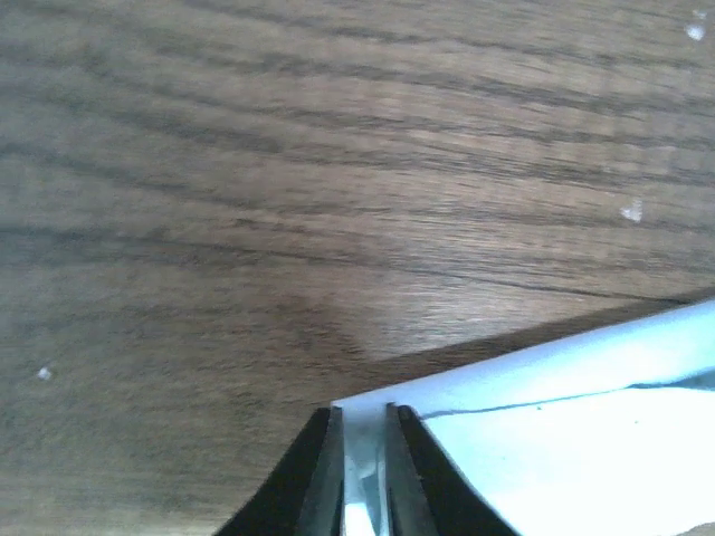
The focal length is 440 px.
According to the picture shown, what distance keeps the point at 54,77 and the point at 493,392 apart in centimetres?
11.8

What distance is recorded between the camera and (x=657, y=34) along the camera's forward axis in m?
0.107

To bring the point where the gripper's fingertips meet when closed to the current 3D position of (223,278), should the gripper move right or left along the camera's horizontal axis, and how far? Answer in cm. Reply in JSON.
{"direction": "left", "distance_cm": 3.1}

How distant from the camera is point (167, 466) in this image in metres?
0.100

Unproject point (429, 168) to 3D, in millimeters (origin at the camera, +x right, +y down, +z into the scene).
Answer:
(16, -24, 102)

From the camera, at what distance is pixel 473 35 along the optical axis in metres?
0.100

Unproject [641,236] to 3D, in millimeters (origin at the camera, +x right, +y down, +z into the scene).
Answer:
(73, -9, 113)

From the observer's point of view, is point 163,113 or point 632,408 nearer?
point 163,113

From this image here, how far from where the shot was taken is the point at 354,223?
0.330 feet

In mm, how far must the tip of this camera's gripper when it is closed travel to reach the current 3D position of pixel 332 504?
19

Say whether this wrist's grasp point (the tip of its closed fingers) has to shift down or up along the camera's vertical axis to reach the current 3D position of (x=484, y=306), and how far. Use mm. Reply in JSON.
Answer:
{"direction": "up", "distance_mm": 26}

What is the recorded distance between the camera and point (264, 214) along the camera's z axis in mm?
97

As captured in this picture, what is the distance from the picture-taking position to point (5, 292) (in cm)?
9.0

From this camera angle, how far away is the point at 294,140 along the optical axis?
97 millimetres

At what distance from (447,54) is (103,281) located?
0.301 ft

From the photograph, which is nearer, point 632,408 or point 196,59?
point 196,59

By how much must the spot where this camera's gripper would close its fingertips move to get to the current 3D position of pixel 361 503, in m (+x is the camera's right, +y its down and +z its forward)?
(-0.001, 0.020, 0.008)

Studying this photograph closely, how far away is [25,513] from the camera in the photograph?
9.6 centimetres

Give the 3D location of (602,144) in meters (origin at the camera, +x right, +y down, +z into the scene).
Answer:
(0.060, -0.032, 0.108)

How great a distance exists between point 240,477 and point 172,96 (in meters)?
0.087

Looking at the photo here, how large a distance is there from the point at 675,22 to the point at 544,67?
0.037 meters

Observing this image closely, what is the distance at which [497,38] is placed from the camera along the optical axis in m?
0.101

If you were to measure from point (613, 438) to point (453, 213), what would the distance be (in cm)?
7.3

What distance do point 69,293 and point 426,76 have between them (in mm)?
92
